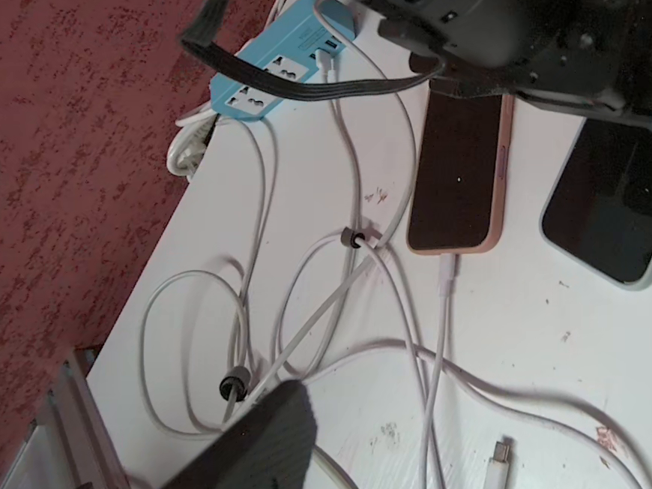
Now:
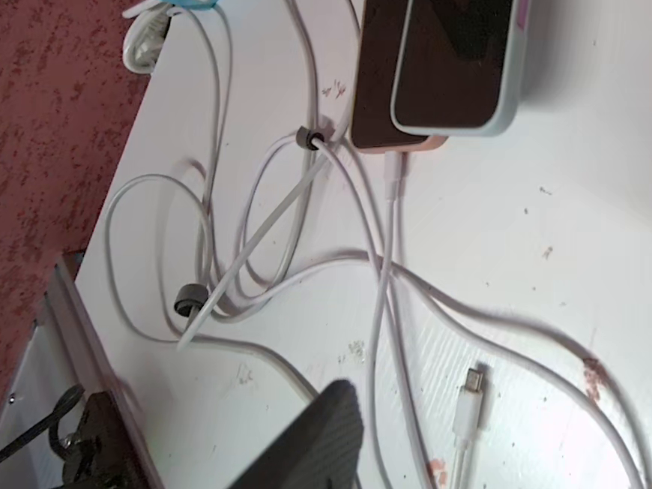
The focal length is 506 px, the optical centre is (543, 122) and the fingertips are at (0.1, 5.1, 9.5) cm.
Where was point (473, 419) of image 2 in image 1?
[500, 488]
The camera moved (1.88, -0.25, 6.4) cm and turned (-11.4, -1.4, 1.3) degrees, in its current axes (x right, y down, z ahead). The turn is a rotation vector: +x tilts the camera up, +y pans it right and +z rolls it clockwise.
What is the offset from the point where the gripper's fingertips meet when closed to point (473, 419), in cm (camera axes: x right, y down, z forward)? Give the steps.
In image 1: (500, 488)
Lens distortion: small, but non-square pixels can throw off triangulation
Estimated depth ≈ 21.9 cm
Right of the camera ≈ -3.0 cm
Down from the camera ≈ 12.0 cm
Offset = (right, down, depth) - fingertips = (-3.0, 12.0, 21.9) - (0.1, 5.1, 9.5) = (-3.1, 6.9, 12.4) cm
Between the fingers? no
